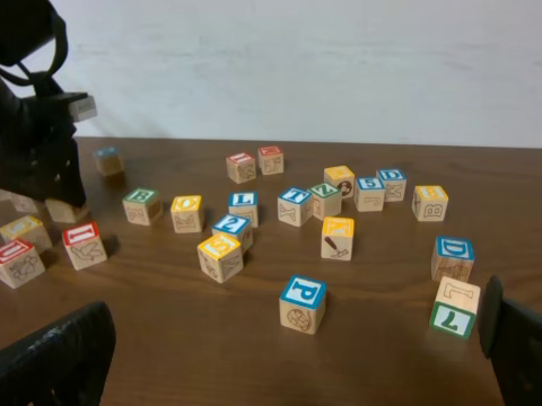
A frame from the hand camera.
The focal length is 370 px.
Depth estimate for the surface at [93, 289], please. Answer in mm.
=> 346
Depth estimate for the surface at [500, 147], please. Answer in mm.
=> 573
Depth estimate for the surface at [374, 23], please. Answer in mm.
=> 510
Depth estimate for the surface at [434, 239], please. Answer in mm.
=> 380
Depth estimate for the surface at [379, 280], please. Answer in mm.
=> 334
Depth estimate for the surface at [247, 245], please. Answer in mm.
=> 378
